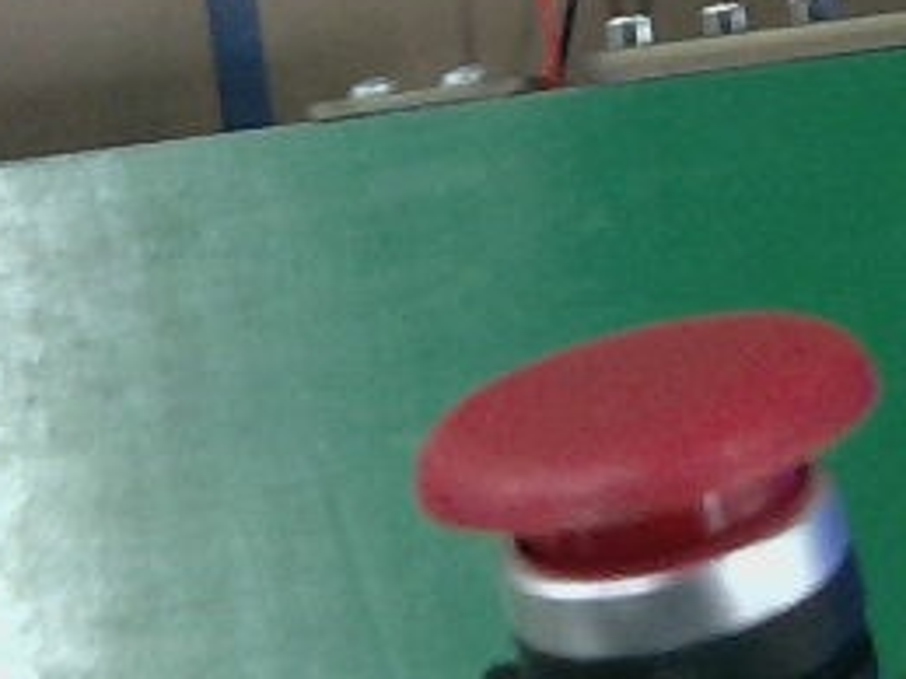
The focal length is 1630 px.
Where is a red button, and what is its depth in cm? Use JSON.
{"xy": [652, 446], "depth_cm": 13.5}
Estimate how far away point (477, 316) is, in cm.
25.4
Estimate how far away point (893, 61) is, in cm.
24.7
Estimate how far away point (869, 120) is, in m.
0.25
